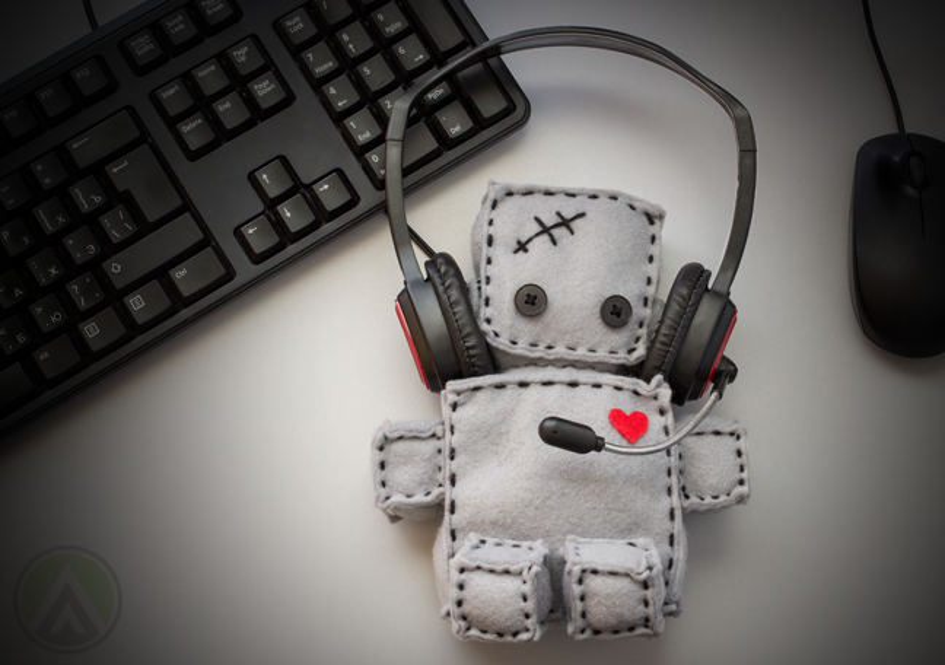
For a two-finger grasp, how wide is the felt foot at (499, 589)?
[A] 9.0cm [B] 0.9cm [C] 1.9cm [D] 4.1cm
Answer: D
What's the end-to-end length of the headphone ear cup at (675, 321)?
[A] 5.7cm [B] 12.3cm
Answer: A
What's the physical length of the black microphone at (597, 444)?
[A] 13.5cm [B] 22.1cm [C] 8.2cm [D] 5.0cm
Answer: C
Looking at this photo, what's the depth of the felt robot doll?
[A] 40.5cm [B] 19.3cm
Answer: A
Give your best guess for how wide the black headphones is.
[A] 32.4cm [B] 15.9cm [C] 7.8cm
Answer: B
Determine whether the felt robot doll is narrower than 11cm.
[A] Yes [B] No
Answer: B
